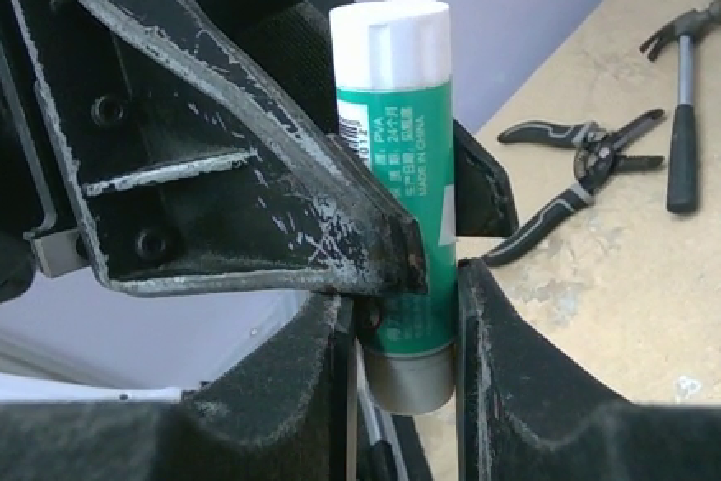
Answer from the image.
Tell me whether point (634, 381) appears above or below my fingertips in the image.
below
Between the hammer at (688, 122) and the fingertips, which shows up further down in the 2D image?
the fingertips
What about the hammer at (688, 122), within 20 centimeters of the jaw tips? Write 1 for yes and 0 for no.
0
